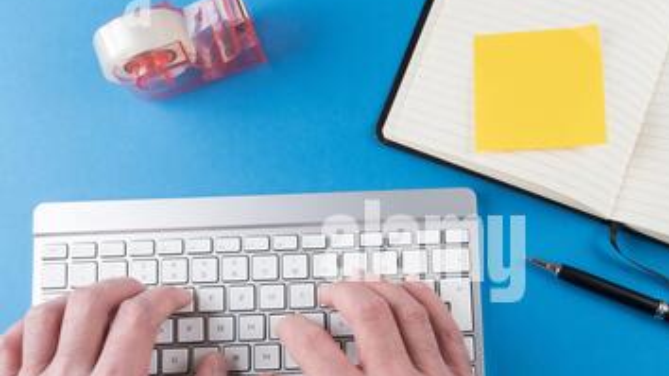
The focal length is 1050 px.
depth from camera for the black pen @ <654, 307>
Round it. 63 centimetres
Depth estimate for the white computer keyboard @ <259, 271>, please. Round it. 62 centimetres
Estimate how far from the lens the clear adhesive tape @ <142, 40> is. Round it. 62 centimetres
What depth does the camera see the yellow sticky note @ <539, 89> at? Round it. 64 centimetres
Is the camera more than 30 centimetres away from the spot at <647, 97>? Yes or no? yes
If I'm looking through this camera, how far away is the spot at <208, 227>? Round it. 63 centimetres
